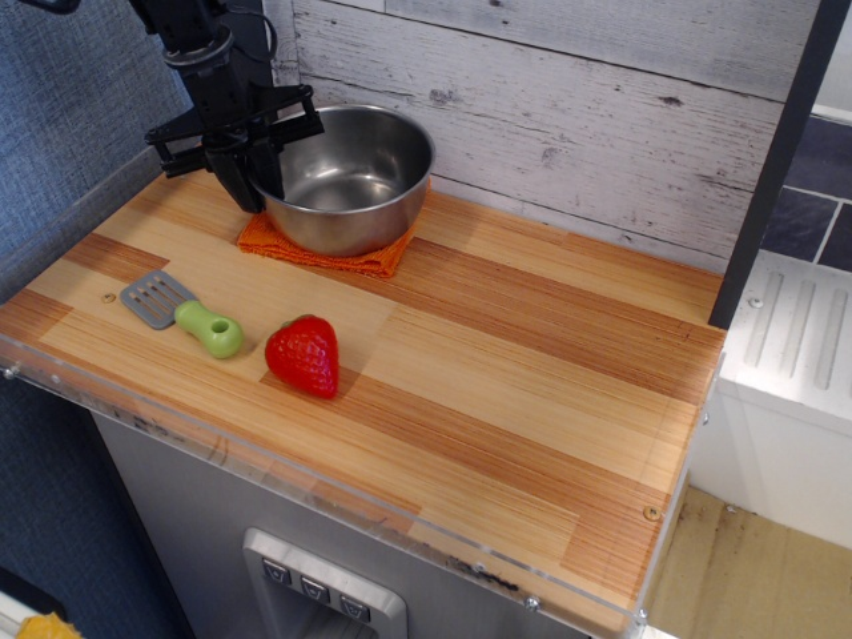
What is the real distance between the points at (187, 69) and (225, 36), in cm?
3.0
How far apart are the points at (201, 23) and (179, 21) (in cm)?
1.2
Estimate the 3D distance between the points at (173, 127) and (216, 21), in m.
0.07
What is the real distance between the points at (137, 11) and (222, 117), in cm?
7.2
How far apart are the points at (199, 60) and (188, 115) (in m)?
0.06
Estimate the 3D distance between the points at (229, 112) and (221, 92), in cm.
1.3
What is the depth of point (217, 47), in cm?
44.1
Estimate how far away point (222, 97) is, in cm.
46.2
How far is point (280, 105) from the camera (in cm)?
47.4
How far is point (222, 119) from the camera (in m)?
0.47
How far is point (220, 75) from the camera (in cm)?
45.2
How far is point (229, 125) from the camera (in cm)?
47.2
